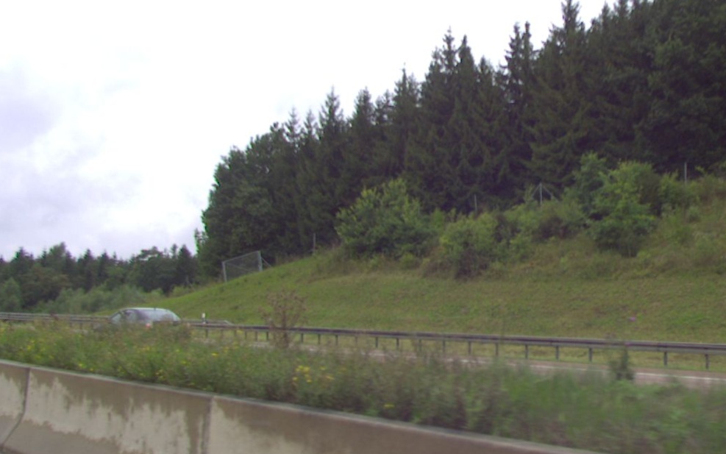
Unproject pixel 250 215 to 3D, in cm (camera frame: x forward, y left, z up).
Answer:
(6781, 975, 93)

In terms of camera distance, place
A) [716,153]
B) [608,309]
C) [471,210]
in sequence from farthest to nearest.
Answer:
[471,210]
[716,153]
[608,309]

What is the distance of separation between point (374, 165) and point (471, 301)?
2538cm

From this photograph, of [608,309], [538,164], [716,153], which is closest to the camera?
[608,309]

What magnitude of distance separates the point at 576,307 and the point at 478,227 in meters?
12.2

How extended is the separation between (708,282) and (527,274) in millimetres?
10367

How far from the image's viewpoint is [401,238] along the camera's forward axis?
1942 inches

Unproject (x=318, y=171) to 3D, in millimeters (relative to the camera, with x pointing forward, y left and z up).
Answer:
(66842, 3704, 4728)

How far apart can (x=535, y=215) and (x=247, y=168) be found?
35.6m

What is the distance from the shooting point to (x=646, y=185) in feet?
132

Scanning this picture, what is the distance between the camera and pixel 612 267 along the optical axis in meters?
34.2

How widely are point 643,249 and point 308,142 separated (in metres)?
36.3

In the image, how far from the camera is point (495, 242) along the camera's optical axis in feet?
142

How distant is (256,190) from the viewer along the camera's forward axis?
71067mm

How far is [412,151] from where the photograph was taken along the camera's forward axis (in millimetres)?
59080

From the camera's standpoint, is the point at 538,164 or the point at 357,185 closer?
the point at 538,164

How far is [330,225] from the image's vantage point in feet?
206

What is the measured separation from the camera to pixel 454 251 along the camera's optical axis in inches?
1660

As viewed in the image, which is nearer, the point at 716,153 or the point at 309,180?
the point at 716,153

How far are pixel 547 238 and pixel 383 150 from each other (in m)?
23.3

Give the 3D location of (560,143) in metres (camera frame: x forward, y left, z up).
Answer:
(51.04, -13.98, 5.75)

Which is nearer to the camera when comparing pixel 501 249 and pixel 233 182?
pixel 501 249

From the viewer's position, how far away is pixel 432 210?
2235 inches
